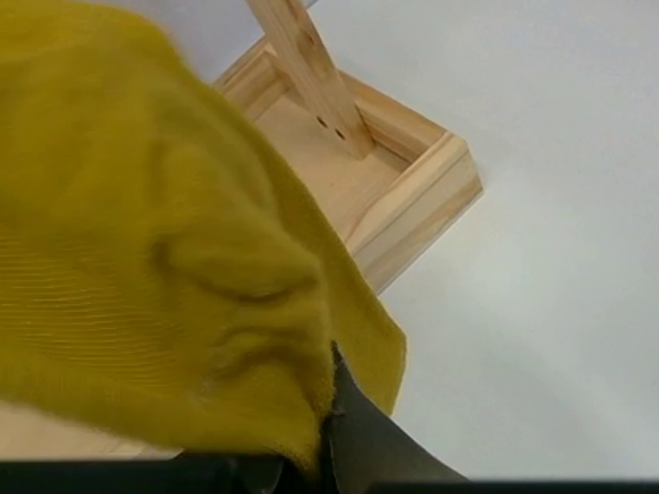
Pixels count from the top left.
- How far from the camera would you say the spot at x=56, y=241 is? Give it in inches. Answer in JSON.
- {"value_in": 3.2}
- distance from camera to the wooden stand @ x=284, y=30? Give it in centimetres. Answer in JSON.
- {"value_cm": 38.3}
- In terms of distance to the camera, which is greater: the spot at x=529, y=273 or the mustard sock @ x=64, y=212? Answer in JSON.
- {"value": "spot at x=529, y=273"}
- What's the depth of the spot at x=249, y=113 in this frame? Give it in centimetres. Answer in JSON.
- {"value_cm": 54.2}
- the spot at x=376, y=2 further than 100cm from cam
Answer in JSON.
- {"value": false}
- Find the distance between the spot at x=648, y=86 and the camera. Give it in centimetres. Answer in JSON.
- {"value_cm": 40.7}
